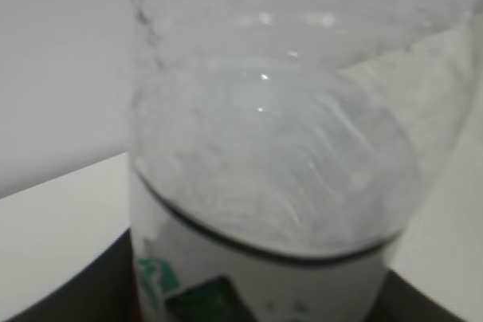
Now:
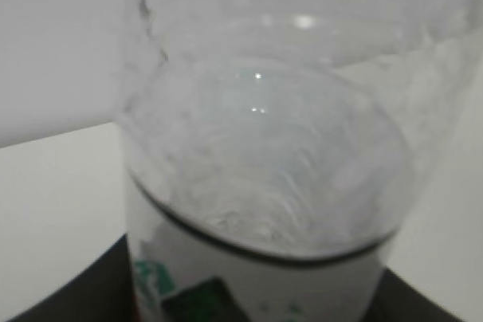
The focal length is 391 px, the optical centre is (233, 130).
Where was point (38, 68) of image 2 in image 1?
[58, 112]
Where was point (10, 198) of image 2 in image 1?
[50, 235]
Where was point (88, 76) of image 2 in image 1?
[104, 113]
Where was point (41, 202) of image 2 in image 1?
[77, 236]
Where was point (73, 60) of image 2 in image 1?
[88, 101]
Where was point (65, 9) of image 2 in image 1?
[76, 57]
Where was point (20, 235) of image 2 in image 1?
[64, 269]
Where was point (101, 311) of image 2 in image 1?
on the gripper
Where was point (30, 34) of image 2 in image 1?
[47, 83]
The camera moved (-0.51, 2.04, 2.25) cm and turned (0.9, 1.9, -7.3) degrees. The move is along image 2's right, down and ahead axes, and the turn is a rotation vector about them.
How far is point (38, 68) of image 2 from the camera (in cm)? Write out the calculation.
Same point in image 1: (58, 112)
Lens distortion: small
Corrected for the turn = (58, 112) rotated by (-0.9, -1.9, 7.3) degrees = (46, 95)
Shift in y = 95 - 68 = 27 px
Pixels from centre = 95 - 130 = -35 px
Depth = (focal length × move down - pixels from centre × move ahead) / shift = (391 × 2.04 - (-35) × 2.25) / 27 = (797.64 - (-78.75)) / 27 = 876.39 / 27 = 32.5 cm
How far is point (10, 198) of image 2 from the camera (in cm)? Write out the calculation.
Same point in image 1: (50, 235)
Lens distortion: small
Corrected for the turn = (50, 235) rotated by (-0.9, -1.9, 7.3) degrees = (21, 218)
Shift in y = 218 - 198 = 20 px
Pixels from centre = 218 - 130 = 88 px
Depth = (focal length × move down - pixels from centre × move ahead) / shift = (391 × 2.04 - 88 × 2.25) / 20 = (797.64 - 198) / 20 = 599.64 / 20 = 30.0 cm
